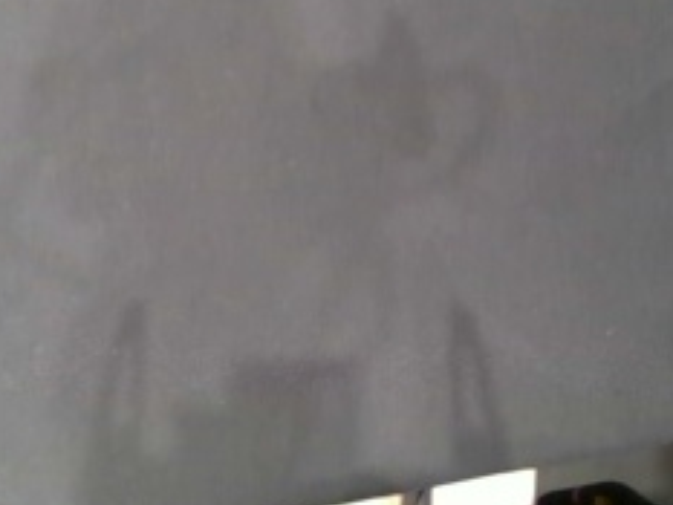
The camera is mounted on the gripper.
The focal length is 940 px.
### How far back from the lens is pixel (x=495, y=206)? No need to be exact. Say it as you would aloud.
thirty-two centimetres

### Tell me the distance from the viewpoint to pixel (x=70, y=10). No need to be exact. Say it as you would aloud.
thirty-one centimetres

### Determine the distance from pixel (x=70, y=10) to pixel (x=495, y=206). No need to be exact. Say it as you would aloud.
sixteen centimetres

